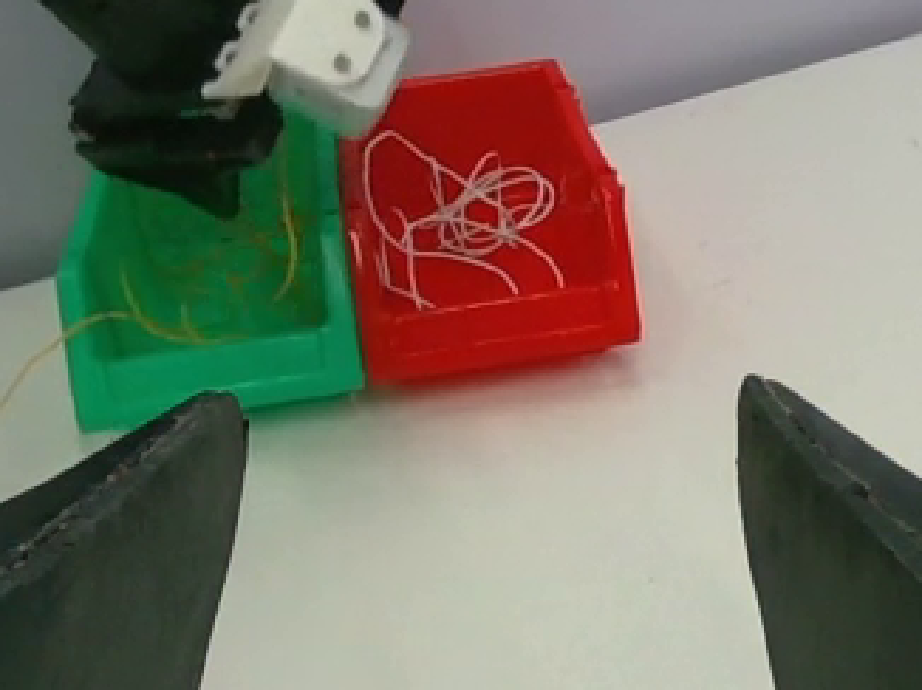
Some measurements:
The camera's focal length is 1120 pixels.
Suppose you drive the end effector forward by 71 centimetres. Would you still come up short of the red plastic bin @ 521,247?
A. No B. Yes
A
